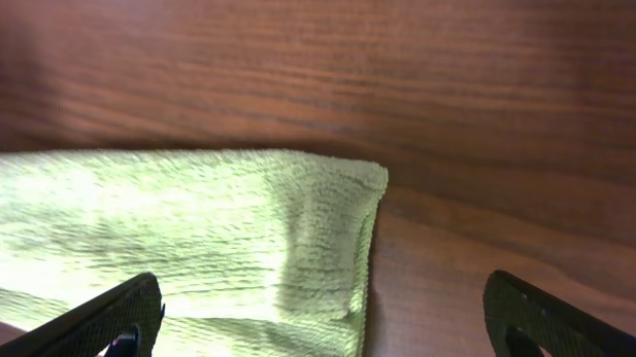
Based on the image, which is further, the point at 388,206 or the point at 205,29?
the point at 205,29

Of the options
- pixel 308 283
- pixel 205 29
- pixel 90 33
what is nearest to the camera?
pixel 308 283

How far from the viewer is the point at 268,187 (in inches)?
5.96

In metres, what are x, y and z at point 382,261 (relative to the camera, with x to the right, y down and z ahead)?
(0.030, 0.039, 0.157)

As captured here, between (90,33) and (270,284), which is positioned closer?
(270,284)

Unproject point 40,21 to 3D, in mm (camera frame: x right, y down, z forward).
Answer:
(-190, -108, 226)

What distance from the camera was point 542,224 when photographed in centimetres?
14.3

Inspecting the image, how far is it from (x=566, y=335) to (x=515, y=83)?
0.397 feet

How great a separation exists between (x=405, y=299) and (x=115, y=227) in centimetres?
14.9

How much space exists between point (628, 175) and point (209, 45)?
21.3cm

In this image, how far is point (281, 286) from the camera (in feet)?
0.476

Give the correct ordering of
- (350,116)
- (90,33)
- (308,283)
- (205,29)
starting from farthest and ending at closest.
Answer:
(90,33) → (205,29) → (350,116) → (308,283)

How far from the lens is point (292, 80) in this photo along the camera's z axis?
17.7 centimetres

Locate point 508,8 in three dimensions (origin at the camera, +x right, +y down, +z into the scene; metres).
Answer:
(0.090, -0.080, 0.156)

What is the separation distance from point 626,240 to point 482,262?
55 millimetres

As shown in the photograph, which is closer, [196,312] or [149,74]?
[196,312]

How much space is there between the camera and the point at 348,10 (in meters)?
0.174

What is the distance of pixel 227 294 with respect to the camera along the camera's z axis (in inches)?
6.00

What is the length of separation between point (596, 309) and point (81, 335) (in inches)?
6.90

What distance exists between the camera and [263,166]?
15.2 centimetres

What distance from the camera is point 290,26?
181 mm

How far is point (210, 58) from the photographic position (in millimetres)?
191

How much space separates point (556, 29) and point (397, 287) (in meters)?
0.138
